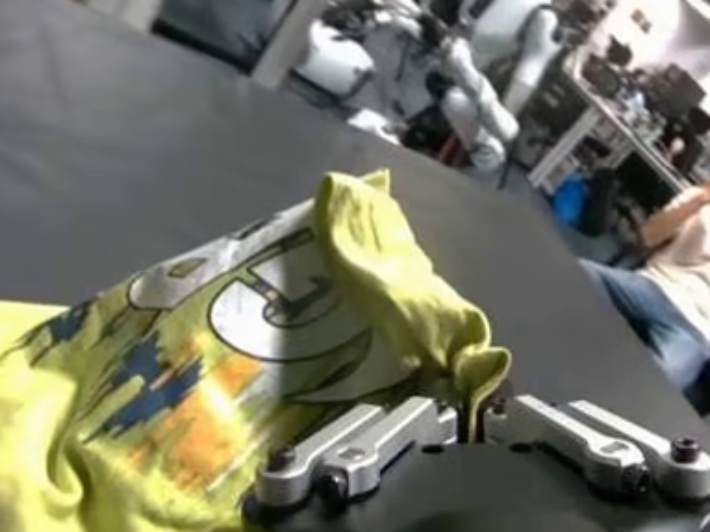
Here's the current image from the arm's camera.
what is the distance from camera to the point at (x=390, y=10) minus the distance to the point at (x=171, y=419)
Round it. 1.9 m
What's farther from the viewpoint: the point at (x=401, y=80) or the point at (x=490, y=267)? the point at (x=401, y=80)
Depth to the point at (x=10, y=126), please. Round it. 0.4 m
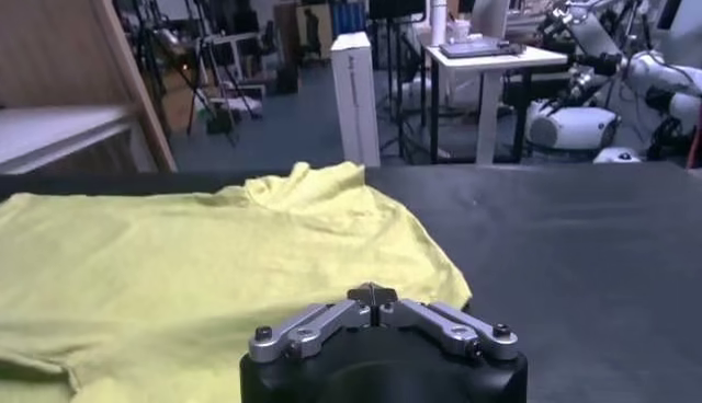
what is the distance from camera to the point at (x=170, y=119) minus the distance to the point at (x=171, y=303)
Round it. 3.3 m
What's farther from the viewpoint: the point at (x=149, y=261) or the point at (x=295, y=121)? the point at (x=295, y=121)
Depth to the point at (x=116, y=70), please. Round it. 1.3 m
